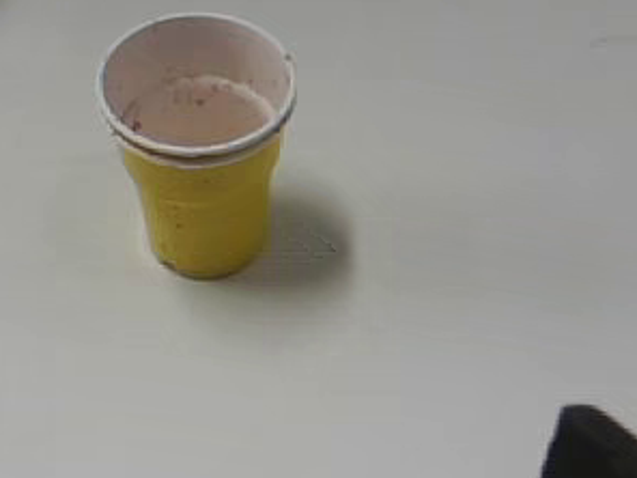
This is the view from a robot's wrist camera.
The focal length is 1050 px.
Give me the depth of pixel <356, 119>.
47.2 cm
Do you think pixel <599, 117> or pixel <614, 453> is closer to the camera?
Pixel <614, 453>
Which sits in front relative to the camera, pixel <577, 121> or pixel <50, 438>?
Pixel <50, 438>
